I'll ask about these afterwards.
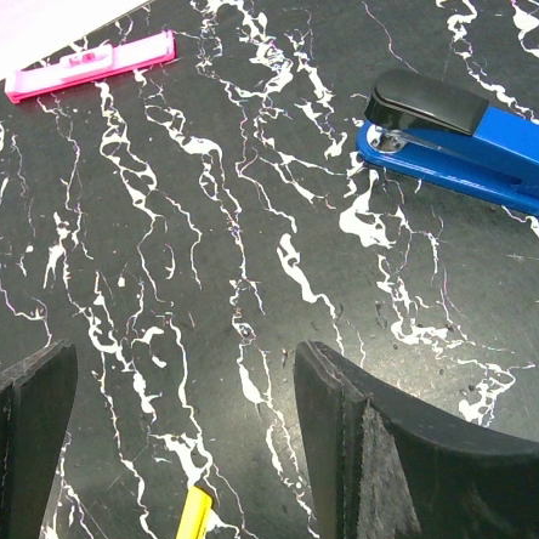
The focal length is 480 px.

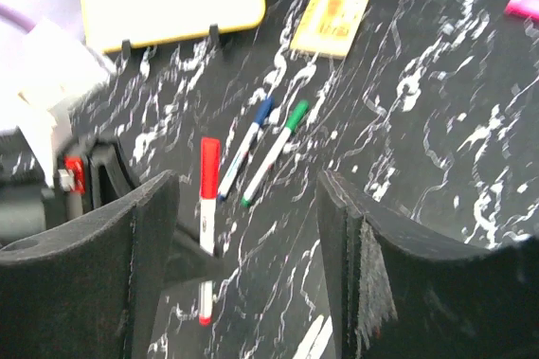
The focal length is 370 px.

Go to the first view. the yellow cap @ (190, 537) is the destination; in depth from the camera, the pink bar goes closer
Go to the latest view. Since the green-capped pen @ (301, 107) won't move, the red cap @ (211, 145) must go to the right in the image to meet it.
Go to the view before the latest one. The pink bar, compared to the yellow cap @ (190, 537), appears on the left side in the image.
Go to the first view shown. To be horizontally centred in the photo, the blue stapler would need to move left.
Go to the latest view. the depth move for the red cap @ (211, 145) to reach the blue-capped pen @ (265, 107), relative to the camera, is farther
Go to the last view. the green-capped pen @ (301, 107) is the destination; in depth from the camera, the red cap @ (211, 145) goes farther
